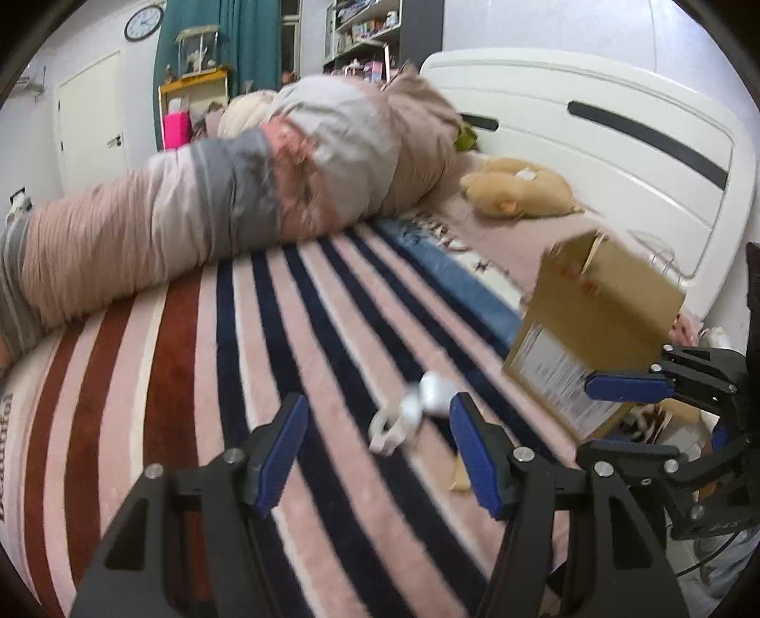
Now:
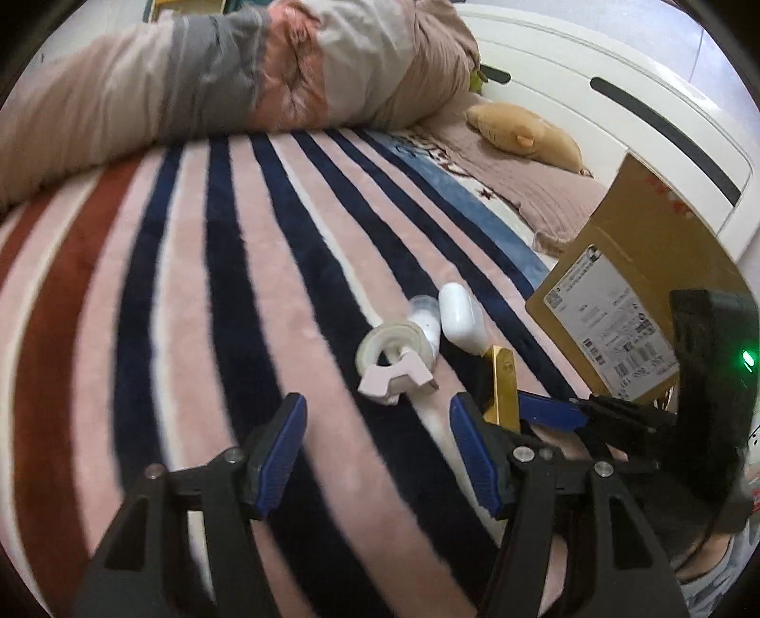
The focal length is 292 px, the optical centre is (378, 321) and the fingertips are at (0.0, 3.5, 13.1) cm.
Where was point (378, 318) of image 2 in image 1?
[384, 402]
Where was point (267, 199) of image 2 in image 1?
[305, 318]
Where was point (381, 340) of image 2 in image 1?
[384, 417]
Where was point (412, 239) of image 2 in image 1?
[412, 334]
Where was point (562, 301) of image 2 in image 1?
[525, 362]
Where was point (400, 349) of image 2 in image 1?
[395, 421]
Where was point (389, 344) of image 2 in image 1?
[388, 419]
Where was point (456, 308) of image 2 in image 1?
[434, 388]
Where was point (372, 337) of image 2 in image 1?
[379, 415]
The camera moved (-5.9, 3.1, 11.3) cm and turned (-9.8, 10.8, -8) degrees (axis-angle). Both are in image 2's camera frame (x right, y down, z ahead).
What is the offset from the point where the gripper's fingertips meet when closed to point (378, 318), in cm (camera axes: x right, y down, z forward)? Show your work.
Match in image 1: (384, 402)
Lens distortion: small
Without the rotation = (384, 402) rotated by (9.8, -10.8, 8) degrees = (321, 347)
Disparity in x = 321 - 378 = -57 px
Pixels from centre = 321 - 378 = -57 px
Depth = (focal length × move right - pixels from centre × move ahead) / disparity = (292 × (-5.9) - (-57) × 11.3) / (-57) = (-1722.8 - (-644.1)) / (-57) = -1078.7 / (-57) = 18.9 cm
Right of the camera = (x - centre x) × depth / focal length = (378 - 378) × 18.9 / 292 = 0.0 cm
Down from the camera = (y - centre y) × depth / focal length = (318 - 321) × 18.9 / 292 = -0.2 cm
Offset = (right, down, depth) - fingertips = (0.0, -0.2, 18.9) - (0.0, 3.5, 13.1) = (0.0, -3.7, 5.8) cm
If I closed now, would that point be between the fingertips? no
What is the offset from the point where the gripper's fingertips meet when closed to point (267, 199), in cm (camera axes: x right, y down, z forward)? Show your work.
Match in image 1: (305, 318)
Lens distortion: too large to triangulate
Estimated depth ≈ 25.7 cm
Right of the camera ≈ -11.1 cm
Down from the camera ≈ -12.1 cm
Offset = (right, down, depth) - fingertips = (-11.1, -12.1, 25.7) - (0.0, 3.5, 13.1) = (-11.1, -15.6, 12.6) cm
If I closed now, would that point be between the fingertips? no
